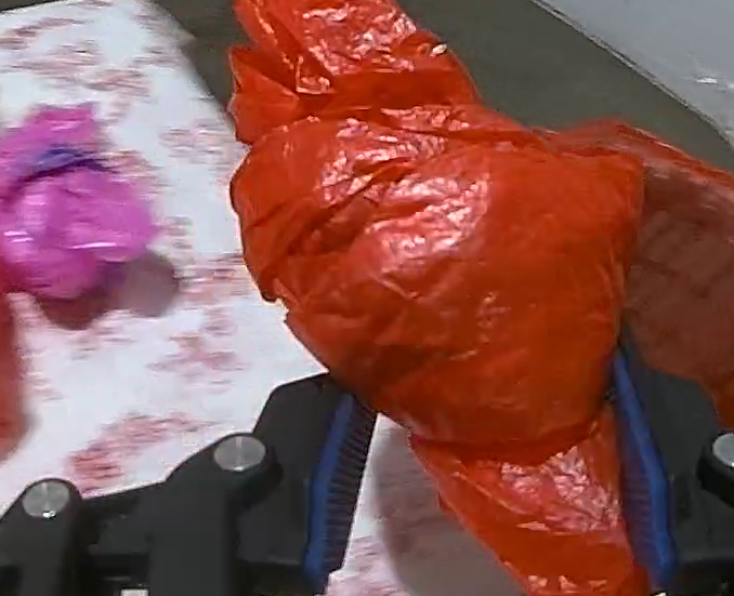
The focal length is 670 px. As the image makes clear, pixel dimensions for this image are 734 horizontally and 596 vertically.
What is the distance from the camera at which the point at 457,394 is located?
0.093 m

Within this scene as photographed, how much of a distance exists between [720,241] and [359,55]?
38.6cm

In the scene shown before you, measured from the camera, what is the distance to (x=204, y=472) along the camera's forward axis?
80 millimetres

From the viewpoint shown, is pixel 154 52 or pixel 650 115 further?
pixel 650 115

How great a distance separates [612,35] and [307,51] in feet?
5.788

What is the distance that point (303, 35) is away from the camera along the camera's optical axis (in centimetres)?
11.8

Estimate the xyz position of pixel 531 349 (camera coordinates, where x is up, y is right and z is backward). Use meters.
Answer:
(-0.008, 0.023, -0.092)

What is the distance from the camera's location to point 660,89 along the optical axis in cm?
155.0

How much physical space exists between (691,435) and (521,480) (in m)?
0.031

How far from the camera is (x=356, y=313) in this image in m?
0.090

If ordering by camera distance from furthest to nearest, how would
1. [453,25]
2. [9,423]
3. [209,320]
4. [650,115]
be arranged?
[453,25]
[650,115]
[209,320]
[9,423]

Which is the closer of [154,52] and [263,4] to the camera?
[263,4]

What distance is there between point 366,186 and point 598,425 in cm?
5.3

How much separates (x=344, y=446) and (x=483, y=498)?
28 mm

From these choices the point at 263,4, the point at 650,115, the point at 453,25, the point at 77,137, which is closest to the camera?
the point at 263,4

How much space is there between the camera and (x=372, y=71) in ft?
0.373

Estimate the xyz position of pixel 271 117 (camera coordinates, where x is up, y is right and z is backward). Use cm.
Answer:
(3.3, -1.8, -12.0)

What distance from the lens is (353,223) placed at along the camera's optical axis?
0.091 m

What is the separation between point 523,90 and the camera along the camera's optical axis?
56.35 inches

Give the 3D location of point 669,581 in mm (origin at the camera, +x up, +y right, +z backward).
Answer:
(-34, 32, -65)

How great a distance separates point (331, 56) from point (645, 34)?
169.9 centimetres

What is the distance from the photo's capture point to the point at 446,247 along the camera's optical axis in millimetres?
87
